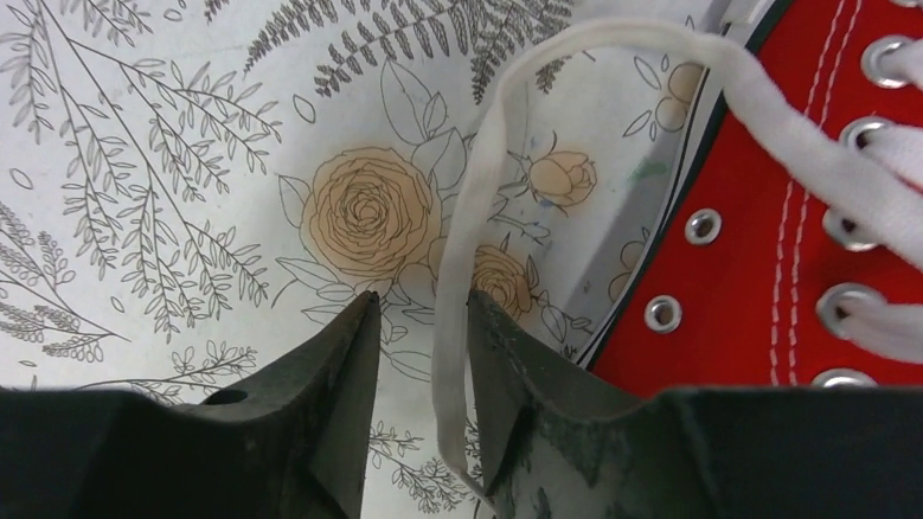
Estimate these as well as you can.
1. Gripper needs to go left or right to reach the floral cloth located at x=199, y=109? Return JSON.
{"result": "left"}
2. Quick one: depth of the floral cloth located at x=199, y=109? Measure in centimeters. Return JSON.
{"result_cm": 15}
